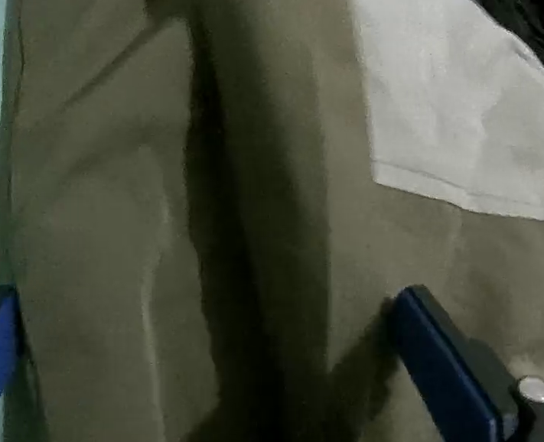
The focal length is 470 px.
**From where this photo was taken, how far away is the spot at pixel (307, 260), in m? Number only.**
0.116

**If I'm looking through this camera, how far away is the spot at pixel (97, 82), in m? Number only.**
0.118

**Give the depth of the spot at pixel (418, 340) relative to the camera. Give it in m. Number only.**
0.106

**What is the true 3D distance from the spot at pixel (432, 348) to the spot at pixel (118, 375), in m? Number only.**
0.071

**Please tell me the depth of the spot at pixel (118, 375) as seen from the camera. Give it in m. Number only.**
0.102

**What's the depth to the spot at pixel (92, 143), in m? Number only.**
0.114

